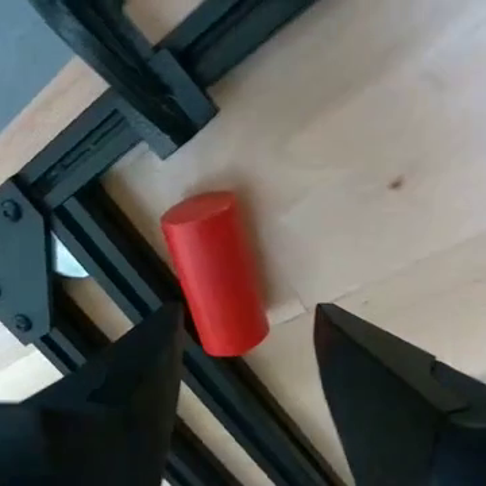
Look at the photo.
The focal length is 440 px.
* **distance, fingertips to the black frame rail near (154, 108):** 7.0 cm.
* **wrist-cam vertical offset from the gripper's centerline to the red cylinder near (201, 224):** Up by 1.0 cm.
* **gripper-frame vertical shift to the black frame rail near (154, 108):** Up by 5.0 cm.
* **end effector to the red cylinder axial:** 5.1 cm.
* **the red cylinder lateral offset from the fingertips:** Left by 0.8 cm.
